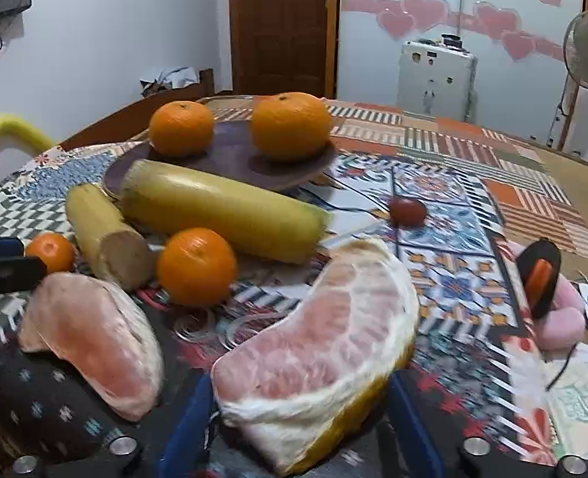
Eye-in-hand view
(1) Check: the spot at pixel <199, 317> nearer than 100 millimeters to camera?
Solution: no
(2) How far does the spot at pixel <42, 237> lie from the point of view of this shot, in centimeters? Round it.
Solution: 17 centimeters
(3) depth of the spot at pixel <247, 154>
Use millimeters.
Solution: 315 millimeters
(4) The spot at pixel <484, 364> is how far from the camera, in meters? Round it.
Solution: 0.14 meters
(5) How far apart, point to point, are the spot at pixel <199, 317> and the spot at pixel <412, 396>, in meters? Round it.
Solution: 0.11 meters
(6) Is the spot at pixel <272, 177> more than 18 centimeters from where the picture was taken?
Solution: yes
